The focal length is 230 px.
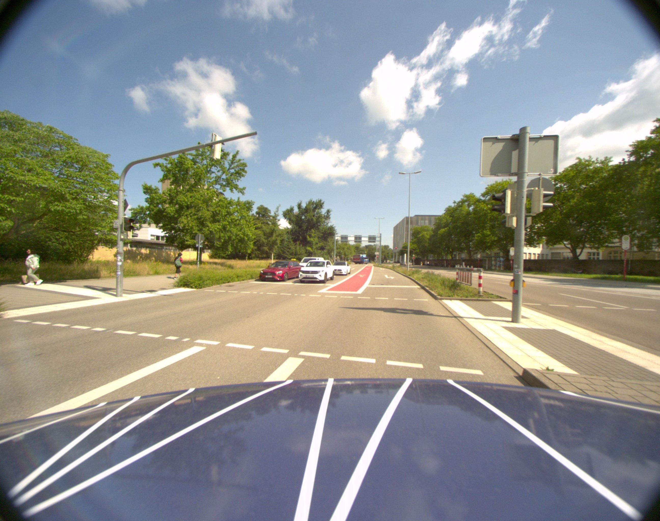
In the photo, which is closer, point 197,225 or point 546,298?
point 546,298

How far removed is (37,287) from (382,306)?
1552 cm

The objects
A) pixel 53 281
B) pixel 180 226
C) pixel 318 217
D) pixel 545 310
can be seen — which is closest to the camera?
pixel 545 310

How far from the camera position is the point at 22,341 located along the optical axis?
4835 mm

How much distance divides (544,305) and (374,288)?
739 cm

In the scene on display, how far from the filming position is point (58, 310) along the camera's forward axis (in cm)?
738

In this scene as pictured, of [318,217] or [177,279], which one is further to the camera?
[318,217]

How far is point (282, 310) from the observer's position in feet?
25.6

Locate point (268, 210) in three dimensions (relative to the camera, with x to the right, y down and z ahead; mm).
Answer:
(-11720, -9832, 43512)

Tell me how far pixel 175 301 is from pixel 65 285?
7.16 m

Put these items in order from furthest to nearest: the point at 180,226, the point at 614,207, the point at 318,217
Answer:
the point at 318,217, the point at 614,207, the point at 180,226

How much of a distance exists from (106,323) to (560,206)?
52753 mm

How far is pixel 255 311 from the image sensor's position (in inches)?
301

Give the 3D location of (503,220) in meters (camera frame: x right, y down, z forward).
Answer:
(4.14, -1.02, 5.57)

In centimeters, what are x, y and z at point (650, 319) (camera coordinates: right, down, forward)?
(902, 159, 655)

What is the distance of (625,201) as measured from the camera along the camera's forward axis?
2837 centimetres

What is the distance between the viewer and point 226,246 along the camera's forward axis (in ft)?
80.0

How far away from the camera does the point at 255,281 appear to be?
1666cm

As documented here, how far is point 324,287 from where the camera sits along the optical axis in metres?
14.0

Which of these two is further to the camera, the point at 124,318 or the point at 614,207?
the point at 614,207

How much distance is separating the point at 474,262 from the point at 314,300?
2280 inches

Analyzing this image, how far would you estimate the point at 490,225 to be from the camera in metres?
44.0

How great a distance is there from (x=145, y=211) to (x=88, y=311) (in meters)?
22.4
